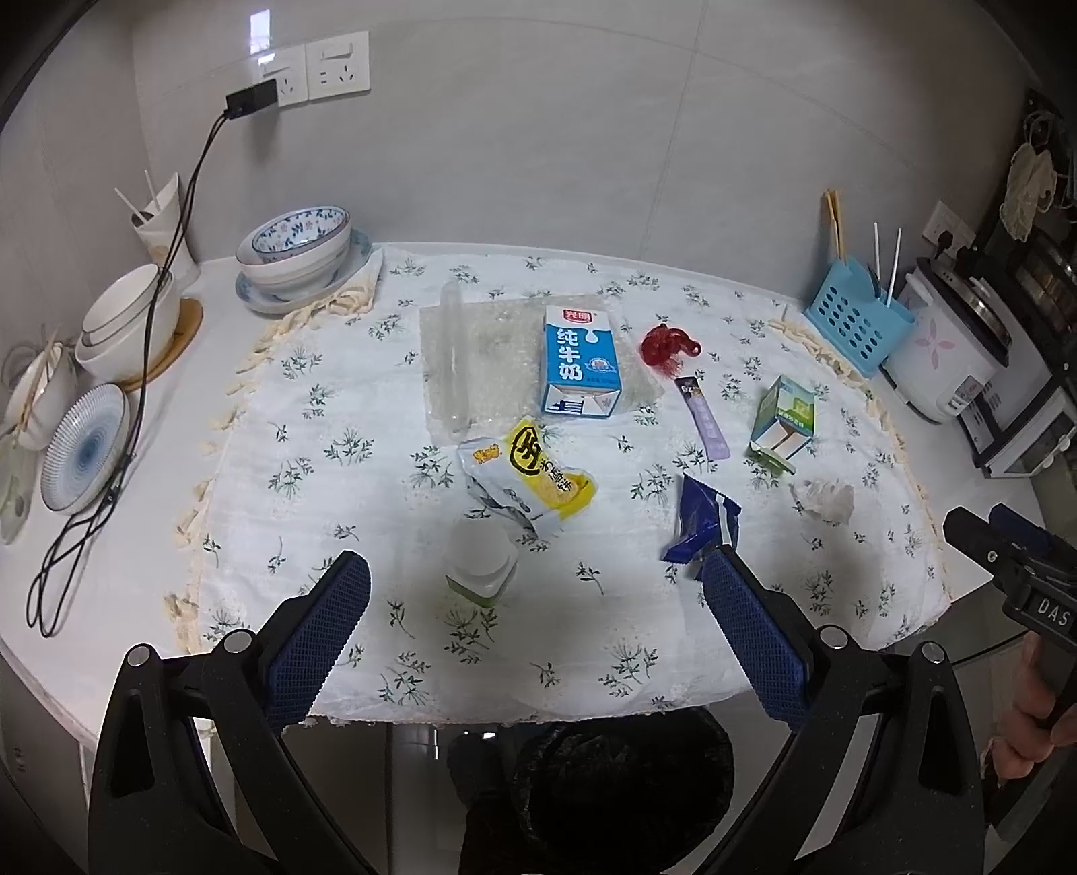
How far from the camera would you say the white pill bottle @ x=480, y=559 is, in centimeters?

About 23.2 cm.

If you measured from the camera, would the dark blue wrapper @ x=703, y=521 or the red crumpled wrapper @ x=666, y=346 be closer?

The dark blue wrapper.

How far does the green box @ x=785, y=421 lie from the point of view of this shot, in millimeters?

About 355 mm.

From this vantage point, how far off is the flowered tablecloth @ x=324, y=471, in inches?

About 12.7 in.

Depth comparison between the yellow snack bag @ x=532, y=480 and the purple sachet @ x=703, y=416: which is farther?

The purple sachet.

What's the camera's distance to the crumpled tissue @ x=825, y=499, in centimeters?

About 34.3 cm.

